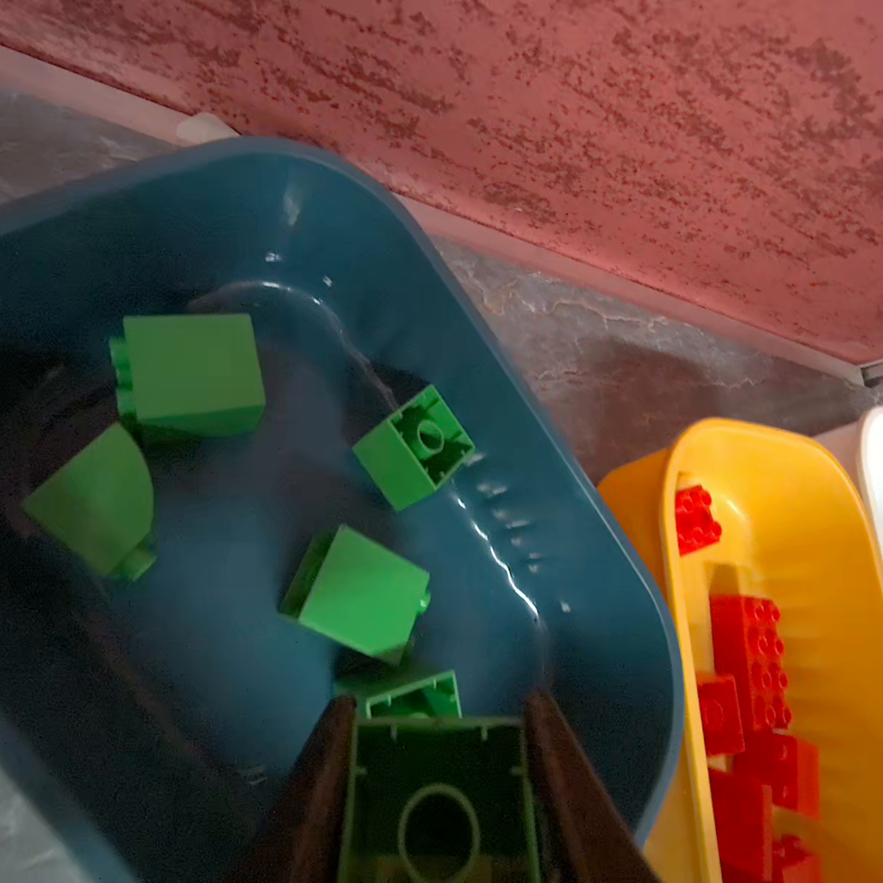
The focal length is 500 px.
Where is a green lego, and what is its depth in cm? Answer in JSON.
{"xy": [416, 449], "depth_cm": 19.5}
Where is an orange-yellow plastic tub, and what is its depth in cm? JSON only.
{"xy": [798, 553], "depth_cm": 29.5}
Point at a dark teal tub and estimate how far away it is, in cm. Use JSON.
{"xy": [146, 697], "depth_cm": 15.9}
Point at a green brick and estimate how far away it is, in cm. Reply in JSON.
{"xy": [185, 360], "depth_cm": 16.1}
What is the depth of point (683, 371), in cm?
33.6
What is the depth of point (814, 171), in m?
0.266
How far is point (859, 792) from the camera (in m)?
0.259
